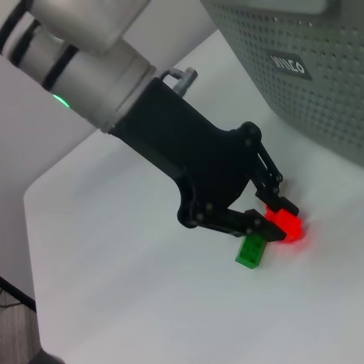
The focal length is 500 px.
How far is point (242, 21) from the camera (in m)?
0.382
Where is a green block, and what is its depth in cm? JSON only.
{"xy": [250, 251], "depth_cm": 39.8}
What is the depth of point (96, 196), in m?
0.639
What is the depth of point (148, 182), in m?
0.590
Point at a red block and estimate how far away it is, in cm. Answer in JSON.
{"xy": [284, 225], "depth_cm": 39.0}
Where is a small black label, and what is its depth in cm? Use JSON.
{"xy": [288, 65], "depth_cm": 36.8}
